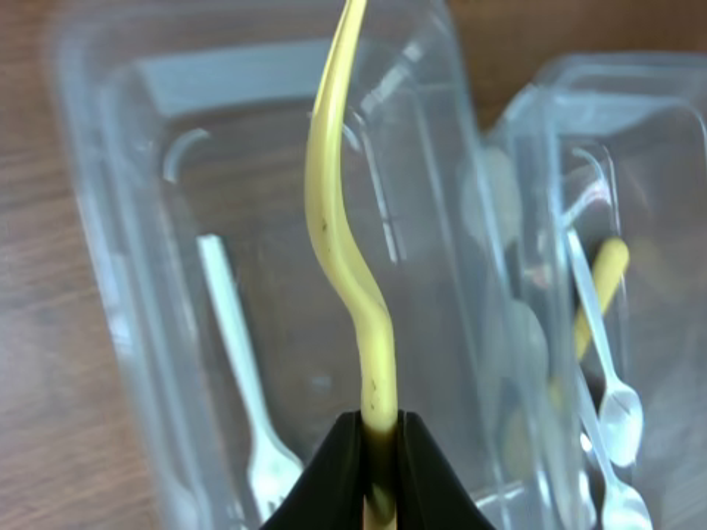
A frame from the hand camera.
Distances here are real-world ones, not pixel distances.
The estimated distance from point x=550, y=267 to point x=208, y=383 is 20.1 centimetres.
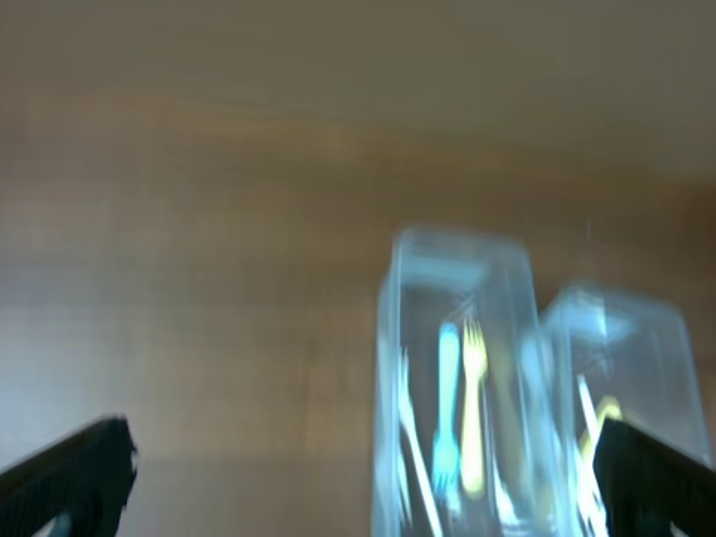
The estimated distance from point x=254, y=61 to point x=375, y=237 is 23.0 centimetres.
